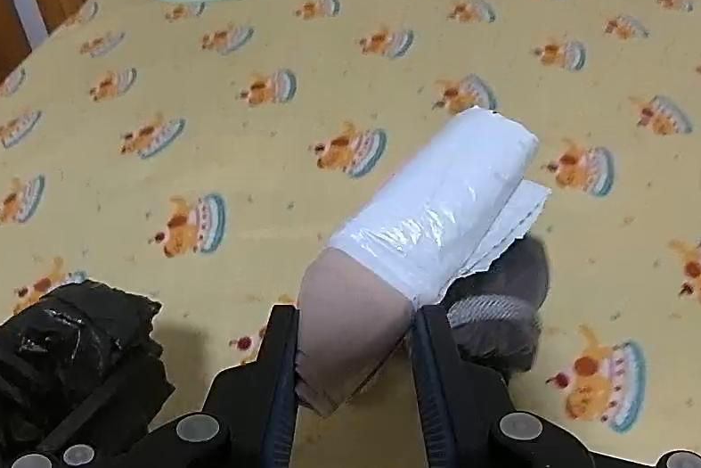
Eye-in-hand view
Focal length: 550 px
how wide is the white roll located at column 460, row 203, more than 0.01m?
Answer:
Yes.
